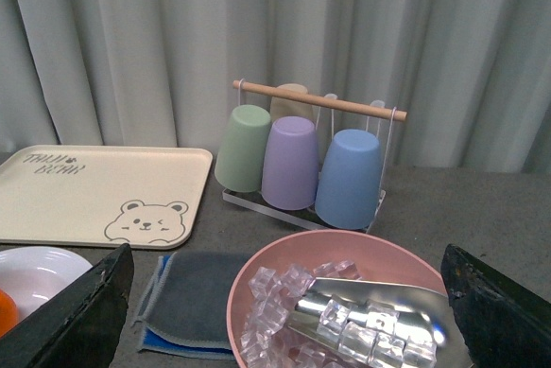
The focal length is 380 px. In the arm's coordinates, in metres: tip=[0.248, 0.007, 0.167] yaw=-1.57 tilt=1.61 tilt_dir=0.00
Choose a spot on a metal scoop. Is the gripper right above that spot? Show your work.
Metal scoop: at (425, 313)
Where the gripper would land: below the image
Offset right in the image ~ 0.131 m
Offset up in the image ~ 0.139 m
Image right, in the arm's axes = (cos(yaw), sin(yaw)) = (cos(-1.57), sin(-1.57)) = (0.001, -1.000)
Image up, in the arm's axes = (-sin(yaw), cos(yaw)) = (1.000, 0.001)
Move = offset right * image right + offset up * image up = 0.131 * (0.001, -1.000) + 0.139 * (1.000, 0.001) = (0.139, -0.131) m
New position = tip + move = (0.248, 0.007) + (0.139, -0.131) = (0.387, -0.124) m
Length of the move = sqrt(0.139**2 + (-0.131)**2) = 0.191 m
Lined up (within 0.02 m)? 0.191 >= 0.02, so no
